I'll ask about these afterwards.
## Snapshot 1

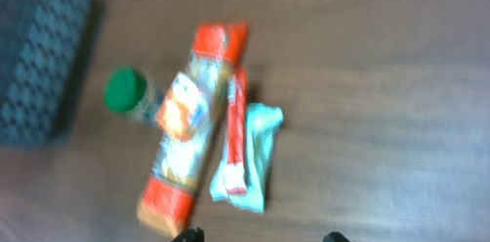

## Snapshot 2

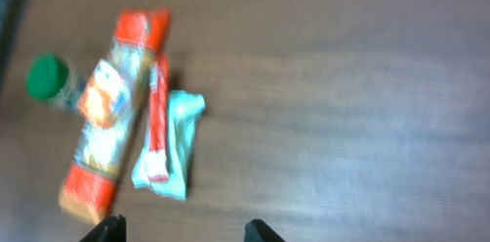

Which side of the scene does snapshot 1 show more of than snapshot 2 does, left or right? left
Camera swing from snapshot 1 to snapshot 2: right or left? right
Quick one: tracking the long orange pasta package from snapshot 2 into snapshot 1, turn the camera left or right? right
